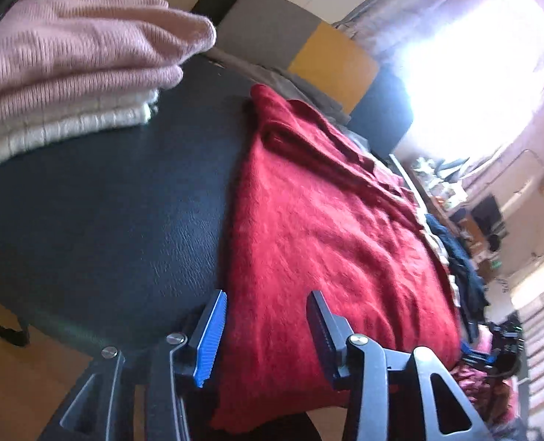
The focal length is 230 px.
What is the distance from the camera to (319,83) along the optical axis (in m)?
0.909

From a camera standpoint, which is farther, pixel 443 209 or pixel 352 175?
pixel 443 209

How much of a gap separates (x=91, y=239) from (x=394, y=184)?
0.497 metres

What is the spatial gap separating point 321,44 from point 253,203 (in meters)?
1.041

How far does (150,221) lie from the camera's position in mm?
146

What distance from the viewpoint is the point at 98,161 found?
0.465 feet

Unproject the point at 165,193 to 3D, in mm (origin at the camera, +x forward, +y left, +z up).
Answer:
(166, 85, 23)

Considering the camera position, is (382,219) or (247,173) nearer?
(247,173)

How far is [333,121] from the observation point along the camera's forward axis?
93.7cm

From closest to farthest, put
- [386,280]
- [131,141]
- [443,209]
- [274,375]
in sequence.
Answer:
[274,375] → [131,141] → [386,280] → [443,209]

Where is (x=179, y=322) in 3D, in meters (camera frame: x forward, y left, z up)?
(0.119, 0.056, -0.061)

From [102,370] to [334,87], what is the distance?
3.842ft

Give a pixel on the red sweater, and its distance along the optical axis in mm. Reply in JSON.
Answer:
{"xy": [330, 243], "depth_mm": 218}

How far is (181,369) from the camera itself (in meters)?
0.062

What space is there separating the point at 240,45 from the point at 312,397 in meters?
1.136

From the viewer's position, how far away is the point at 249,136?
29.0 centimetres

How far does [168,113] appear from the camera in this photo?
0.748 ft

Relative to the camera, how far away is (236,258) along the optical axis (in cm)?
16.0
